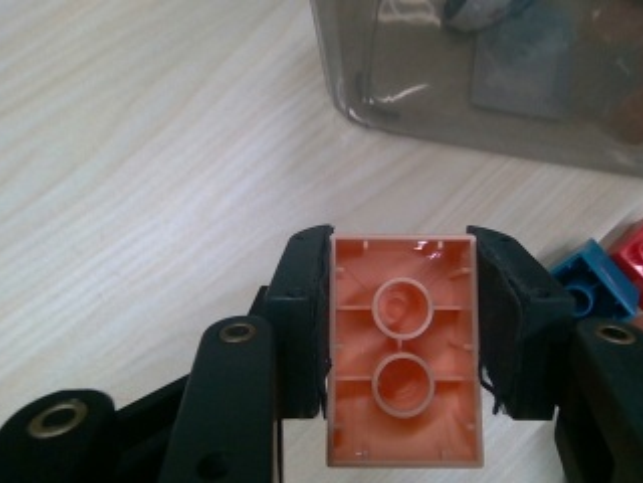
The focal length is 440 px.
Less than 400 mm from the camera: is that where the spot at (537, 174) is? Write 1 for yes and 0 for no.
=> 1
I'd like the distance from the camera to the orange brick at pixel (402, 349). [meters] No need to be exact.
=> Maybe 0.09 m.
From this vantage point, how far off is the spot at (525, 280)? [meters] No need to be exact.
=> 0.08 m from the camera.
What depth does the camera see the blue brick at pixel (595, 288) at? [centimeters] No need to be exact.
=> 17 cm or so.
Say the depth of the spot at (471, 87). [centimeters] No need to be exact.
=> The depth is 22 cm.
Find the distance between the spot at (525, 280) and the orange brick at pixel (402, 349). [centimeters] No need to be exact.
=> Around 3 cm.
